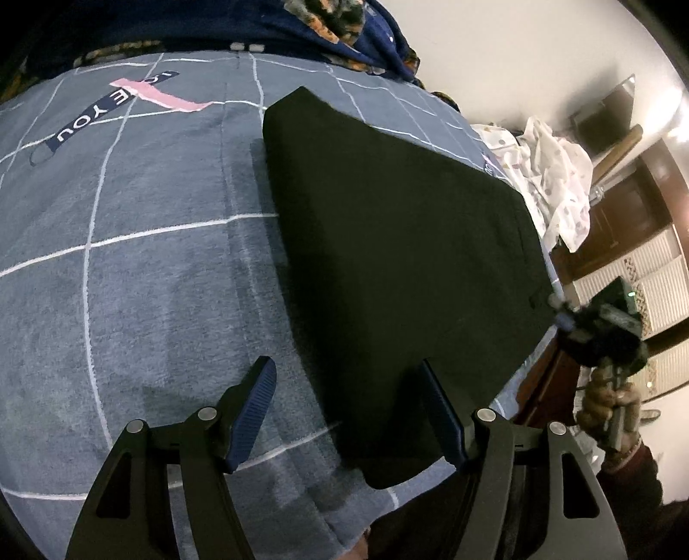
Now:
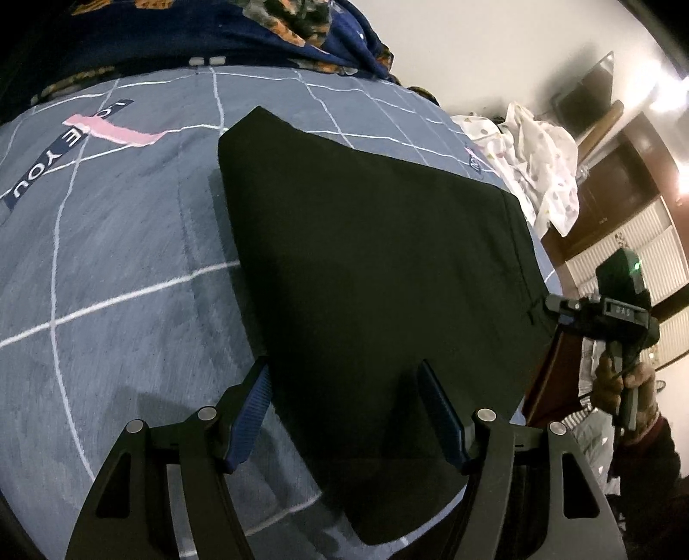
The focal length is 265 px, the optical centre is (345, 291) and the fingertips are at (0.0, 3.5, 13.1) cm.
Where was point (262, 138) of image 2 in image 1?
[303, 113]
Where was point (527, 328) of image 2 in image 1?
[528, 313]
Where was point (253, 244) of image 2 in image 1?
[288, 201]
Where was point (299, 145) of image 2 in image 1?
[334, 123]
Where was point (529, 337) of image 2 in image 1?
[529, 323]
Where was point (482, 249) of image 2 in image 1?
[489, 238]
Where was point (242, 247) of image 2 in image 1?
[278, 202]
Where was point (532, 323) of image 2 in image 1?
[533, 308]
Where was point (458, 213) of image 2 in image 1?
[469, 203]
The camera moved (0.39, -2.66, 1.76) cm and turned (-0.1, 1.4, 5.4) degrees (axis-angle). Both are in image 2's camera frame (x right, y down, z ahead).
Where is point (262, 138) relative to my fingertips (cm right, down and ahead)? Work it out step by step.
In image 1: (303, 113)
Lens distortion: too large to triangulate
Depth by eye ≈ 12.9 cm
Right of the camera ≈ -4.8 cm
Down from the camera ≈ -8.8 cm
From the fingertips = (right, down, depth) - fingertips = (-4.8, -8.8, 12.9) - (0.0, 3.5, 13.1) = (-4.8, -12.3, -0.2) cm
Between the fingers? no
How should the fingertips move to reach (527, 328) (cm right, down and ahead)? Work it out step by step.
In image 1: (528, 313)
Lens distortion: too large to triangulate
Depth by eye ≈ 20.3 cm
Right of the camera ≈ 17.0 cm
Down from the camera ≈ 3.5 cm
From the fingertips = (right, down, depth) - fingertips = (17.0, 3.5, 20.3) - (0.0, 3.5, 13.1) = (17.0, 0.0, 7.2) cm
Between the fingers? no
